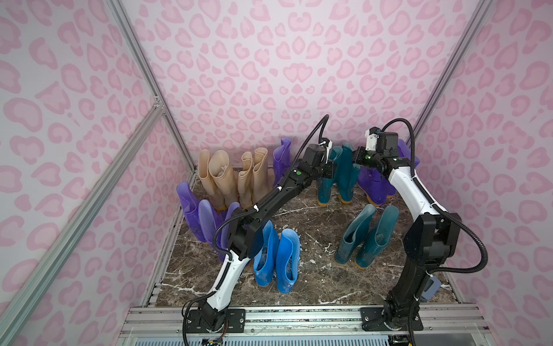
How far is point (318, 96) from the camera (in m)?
0.962
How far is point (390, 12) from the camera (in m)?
0.745
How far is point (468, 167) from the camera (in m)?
0.809
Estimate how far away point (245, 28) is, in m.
0.779
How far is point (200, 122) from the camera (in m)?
1.056
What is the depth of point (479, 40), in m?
0.750
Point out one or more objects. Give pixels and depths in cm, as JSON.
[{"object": "blue rain boot lying", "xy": [287, 248], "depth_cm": 65.6}, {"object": "beige rain boot held", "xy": [246, 176], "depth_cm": 84.7}, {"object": "right aluminium corner post", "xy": [471, 27], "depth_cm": 73.9}, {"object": "purple rain boot lying", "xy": [281, 154], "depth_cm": 89.9}, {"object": "aluminium corner frame post", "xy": [159, 107], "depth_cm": 91.9}]
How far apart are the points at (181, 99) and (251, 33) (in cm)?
42.0
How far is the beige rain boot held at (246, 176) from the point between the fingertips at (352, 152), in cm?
45.4
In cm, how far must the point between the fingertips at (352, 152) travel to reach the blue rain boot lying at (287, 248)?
50.0
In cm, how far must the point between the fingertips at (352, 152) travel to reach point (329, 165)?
18.2
